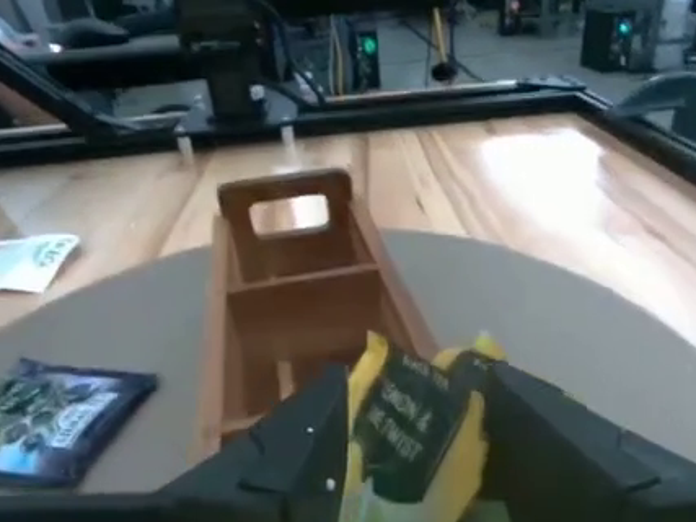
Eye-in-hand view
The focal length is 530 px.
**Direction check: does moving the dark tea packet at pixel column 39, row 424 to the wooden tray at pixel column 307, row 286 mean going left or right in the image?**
Right.

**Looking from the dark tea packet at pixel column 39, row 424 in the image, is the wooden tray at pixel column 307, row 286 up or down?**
Up.

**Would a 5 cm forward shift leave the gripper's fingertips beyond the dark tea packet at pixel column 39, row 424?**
No.

